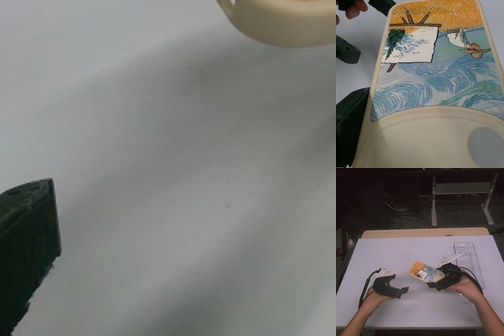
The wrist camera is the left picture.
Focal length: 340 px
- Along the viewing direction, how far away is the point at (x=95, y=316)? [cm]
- That's 14.0 centimetres.
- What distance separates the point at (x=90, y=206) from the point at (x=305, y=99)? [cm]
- approx 15.5 centimetres
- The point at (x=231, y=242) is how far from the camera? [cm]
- That's 16.2 centimetres.
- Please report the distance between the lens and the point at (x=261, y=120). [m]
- It's roughly 0.207 metres from the lens.
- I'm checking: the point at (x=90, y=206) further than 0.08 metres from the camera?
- Yep
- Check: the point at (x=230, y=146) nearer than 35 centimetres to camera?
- Yep
